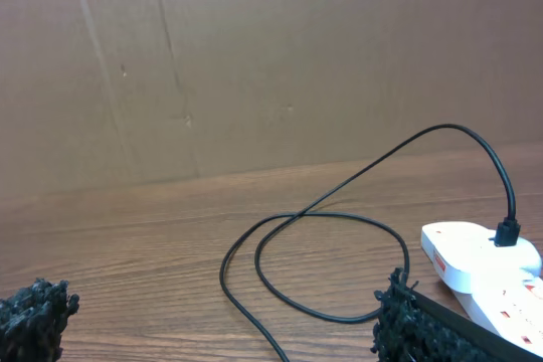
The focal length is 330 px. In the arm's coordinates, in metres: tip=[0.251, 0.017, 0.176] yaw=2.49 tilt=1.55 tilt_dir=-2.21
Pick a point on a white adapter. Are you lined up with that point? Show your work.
White adapter: at (489, 273)
Where the gripper would land, going straight down: below the picture
Error right in the picture: about 0.188 m
Error up in the picture: about 0.135 m
Picture right, in the arm's axes = (cos(yaw), sin(yaw)) = (cos(2.49), sin(2.49)) = (-0.795, 0.606)
Picture up, in the arm's axes = (-sin(yaw), cos(yaw)) = (-0.606, -0.795)
Move = error right * picture right + error up * picture up = 0.188 * (-0.795, 0.606) + 0.135 * (-0.606, -0.795) = (-0.231, 0.007) m
Goal = tip + move = (0.251, 0.017) + (-0.231, 0.007) = (0.020, 0.024) m
Length of the move = sqrt((-0.231)^2 + 0.007^2) = 0.231 m
Lined up (within 0.02 m)? 0.231 >= 0.02, so no
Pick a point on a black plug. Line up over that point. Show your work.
Black plug: at (507, 232)
Where the gripper would land, going straight down: below the picture
Error right in the picture: about 0.209 m
Error up in the picture: about 0.151 m
Picture right, in the arm's axes = (cos(yaw), sin(yaw)) = (cos(2.49), sin(2.49)) = (-0.795, 0.606)
Picture up, in the arm's axes = (-sin(yaw), cos(yaw)) = (-0.606, -0.795)
Move = error right * picture right + error up * picture up = 0.209 * (-0.795, 0.606) + 0.151 * (-0.606, -0.795) = (-0.258, 0.007) m
Goal = tip + move = (0.251, 0.017) + (-0.258, 0.007) = (-0.007, 0.024) m
Length of the move = sqrt((-0.258)^2 + 0.007^2) = 0.258 m
Lined up already (within 0.02 m)? 0.258 >= 0.02, so no
